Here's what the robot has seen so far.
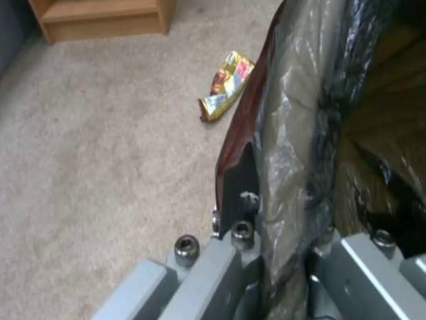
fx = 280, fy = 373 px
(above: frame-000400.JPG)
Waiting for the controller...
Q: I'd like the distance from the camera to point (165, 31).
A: Roughly 868 millimetres from the viewpoint.
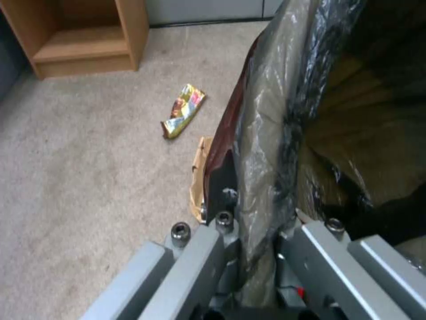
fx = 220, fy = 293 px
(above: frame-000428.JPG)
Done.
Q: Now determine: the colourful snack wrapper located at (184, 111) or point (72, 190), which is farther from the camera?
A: The colourful snack wrapper located at (184, 111) is farther.
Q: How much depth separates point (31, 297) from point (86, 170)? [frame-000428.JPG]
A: About 173 millimetres further away.
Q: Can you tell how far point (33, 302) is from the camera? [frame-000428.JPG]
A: It's roughly 418 millimetres from the lens.
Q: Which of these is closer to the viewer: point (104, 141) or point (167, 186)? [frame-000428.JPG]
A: Pretty sure it's point (167, 186).
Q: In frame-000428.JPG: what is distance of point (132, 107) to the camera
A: About 738 millimetres from the camera.
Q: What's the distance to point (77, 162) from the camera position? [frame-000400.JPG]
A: Approximately 614 millimetres.
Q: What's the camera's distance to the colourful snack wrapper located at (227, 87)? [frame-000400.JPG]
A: I'd estimate 659 millimetres.
